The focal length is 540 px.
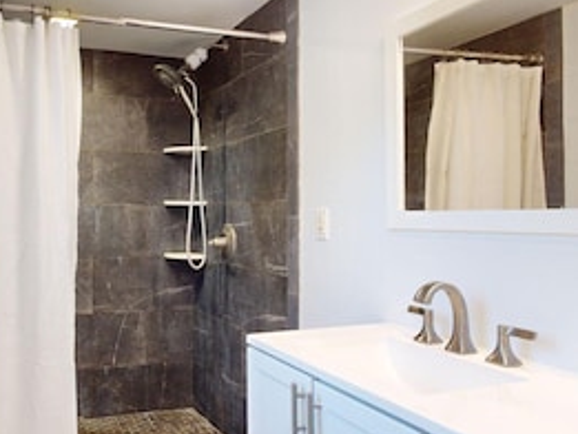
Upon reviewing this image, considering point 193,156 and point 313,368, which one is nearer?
point 313,368

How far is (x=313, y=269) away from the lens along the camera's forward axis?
2140mm

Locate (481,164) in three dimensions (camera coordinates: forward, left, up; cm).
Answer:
(156, -46, 13)

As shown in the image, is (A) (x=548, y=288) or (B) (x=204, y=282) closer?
(A) (x=548, y=288)

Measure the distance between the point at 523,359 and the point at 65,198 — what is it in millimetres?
1492

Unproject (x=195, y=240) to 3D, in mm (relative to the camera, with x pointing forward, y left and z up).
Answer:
(3108, 567, -138)

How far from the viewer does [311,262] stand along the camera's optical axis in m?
2.15

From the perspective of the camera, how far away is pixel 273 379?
4.84ft

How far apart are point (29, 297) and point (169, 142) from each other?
1478 mm

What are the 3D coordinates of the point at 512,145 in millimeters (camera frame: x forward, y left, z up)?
(1476, -499, 172)

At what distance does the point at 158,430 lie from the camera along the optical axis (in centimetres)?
275

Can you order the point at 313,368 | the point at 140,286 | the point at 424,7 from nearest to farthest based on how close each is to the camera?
the point at 313,368 → the point at 424,7 → the point at 140,286

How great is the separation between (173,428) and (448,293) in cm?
186

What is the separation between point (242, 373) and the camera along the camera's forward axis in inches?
102

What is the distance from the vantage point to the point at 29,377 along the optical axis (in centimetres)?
182

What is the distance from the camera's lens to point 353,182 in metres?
1.94

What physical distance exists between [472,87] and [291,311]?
108cm

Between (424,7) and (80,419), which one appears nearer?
(424,7)

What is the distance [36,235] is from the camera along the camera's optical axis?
183 cm

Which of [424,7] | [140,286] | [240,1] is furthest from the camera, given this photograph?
[140,286]

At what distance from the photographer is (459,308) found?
1.52 meters

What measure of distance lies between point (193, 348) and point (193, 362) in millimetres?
76

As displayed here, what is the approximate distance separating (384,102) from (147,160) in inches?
64.1
